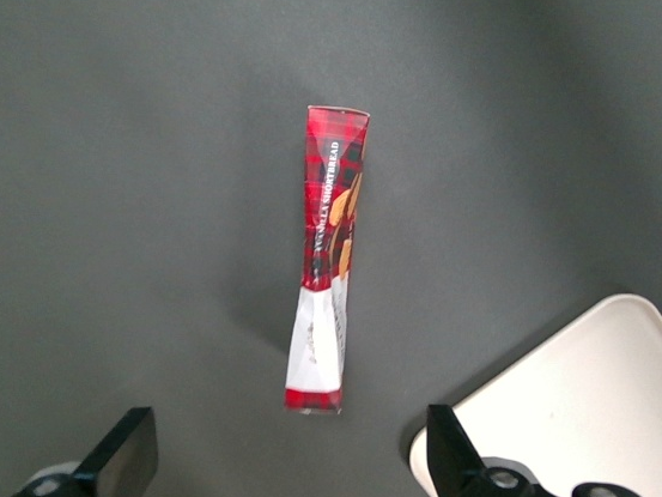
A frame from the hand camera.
i need the depth for the surface at (x=414, y=464)
435 millimeters
Quick check: how far is the surface at (x=465, y=478) from the tray seen at (x=606, y=400)? Write "skip" for anything that's not in the picture.
404 millimeters
Can the camera see the box right now?
Yes
